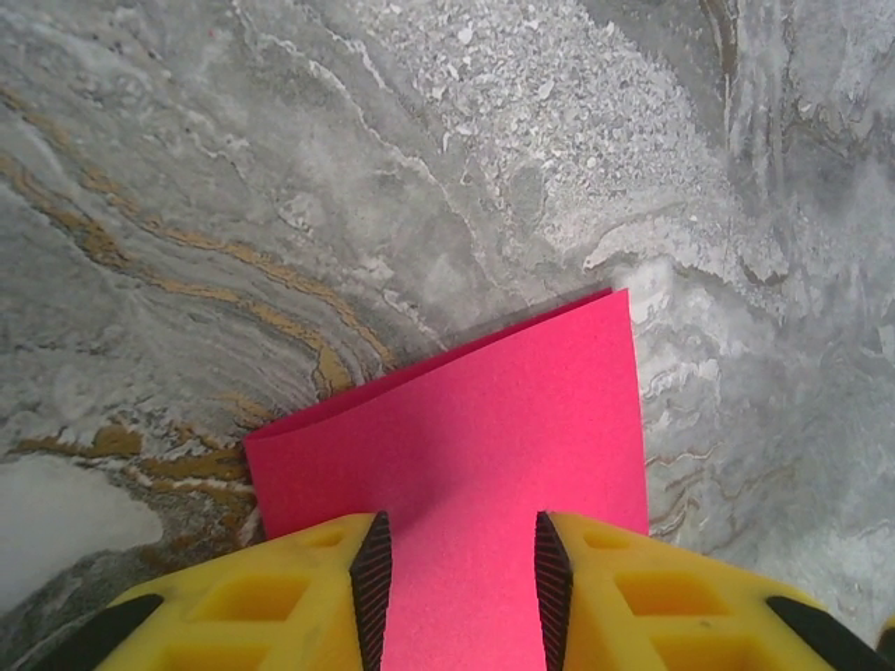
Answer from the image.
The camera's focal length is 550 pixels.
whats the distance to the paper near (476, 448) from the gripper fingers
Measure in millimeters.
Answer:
21
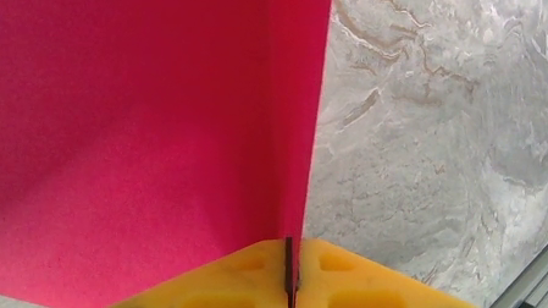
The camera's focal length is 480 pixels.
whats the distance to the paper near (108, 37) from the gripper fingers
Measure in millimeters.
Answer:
64
